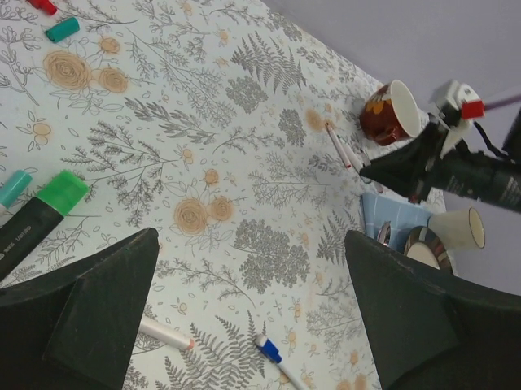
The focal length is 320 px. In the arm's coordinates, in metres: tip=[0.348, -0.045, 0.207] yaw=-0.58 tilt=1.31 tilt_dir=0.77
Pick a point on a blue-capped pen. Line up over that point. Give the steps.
Blue-capped pen: at (264, 344)
Spot straight below the gripper: (120, 272)
Gap right in the image: about 0.166 m
Gap up in the image: about -0.066 m
Image right, in the arm's axes = (cos(yaw), sin(yaw)) = (cos(-0.58), sin(-0.58)) = (0.836, -0.548)
Image up, in the arm's axes = (-sin(yaw), cos(yaw)) = (0.548, 0.836)
Move = gap right * image right + gap up * image up = 0.166 * (0.836, -0.548) + (-0.066) * (0.548, 0.836) = (0.103, -0.146) m
New position = tip + move = (0.348, -0.045) + (0.103, -0.146) = (0.451, -0.191) m
Distance to move = sqrt(0.103^2 + (-0.146)^2) = 0.179 m
Already lined up (within 0.02 m)? 0.179 >= 0.02, so no
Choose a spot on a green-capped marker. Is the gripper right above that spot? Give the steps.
Green-capped marker: at (44, 211)
Spot straight below the gripper: (120, 272)
Gap right in the image: about -0.069 m
Gap up in the image: about 0.038 m
Image right, in the arm's axes = (cos(yaw), sin(yaw)) = (cos(-0.58), sin(-0.58)) = (0.836, -0.548)
Image up, in the arm's axes = (-sin(yaw), cos(yaw)) = (0.548, 0.836)
Move = gap right * image right + gap up * image up = -0.069 * (0.836, -0.548) + 0.038 * (0.548, 0.836) = (-0.037, 0.070) m
New position = tip + move = (0.348, -0.045) + (-0.037, 0.070) = (0.311, 0.025) m
Distance to move = sqrt((-0.037)^2 + 0.070^2) = 0.079 m
Lined up (within 0.02 m)? 0.079 >= 0.02, so no
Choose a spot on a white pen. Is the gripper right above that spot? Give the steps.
White pen: at (161, 332)
Spot straight below the gripper: (120, 272)
Gap right in the image: about 0.044 m
Gap up in the image: about -0.051 m
Image right, in the arm's axes = (cos(yaw), sin(yaw)) = (cos(-0.58), sin(-0.58)) = (0.836, -0.548)
Image up, in the arm's axes = (-sin(yaw), cos(yaw)) = (0.548, 0.836)
Move = gap right * image right + gap up * image up = 0.044 * (0.836, -0.548) + (-0.051) * (0.548, 0.836) = (0.009, -0.067) m
New position = tip + move = (0.348, -0.045) + (0.009, -0.067) = (0.357, -0.112) m
Distance to move = sqrt(0.009^2 + (-0.067)^2) = 0.068 m
Lined up (within 0.02 m)? 0.068 >= 0.02, so no
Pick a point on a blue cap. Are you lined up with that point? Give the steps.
Blue cap: at (20, 179)
Spot straight below the gripper: (120, 272)
Gap right in the image: about -0.089 m
Gap up in the image: about 0.063 m
Image right, in the arm's axes = (cos(yaw), sin(yaw)) = (cos(-0.58), sin(-0.58)) = (0.836, -0.548)
Image up, in the arm's axes = (-sin(yaw), cos(yaw)) = (0.548, 0.836)
Move = gap right * image right + gap up * image up = -0.089 * (0.836, -0.548) + 0.063 * (0.548, 0.836) = (-0.040, 0.101) m
New position = tip + move = (0.348, -0.045) + (-0.040, 0.101) = (0.308, 0.056) m
Distance to move = sqrt((-0.040)^2 + 0.101^2) = 0.109 m
Lined up (within 0.02 m)? 0.109 >= 0.02, so no
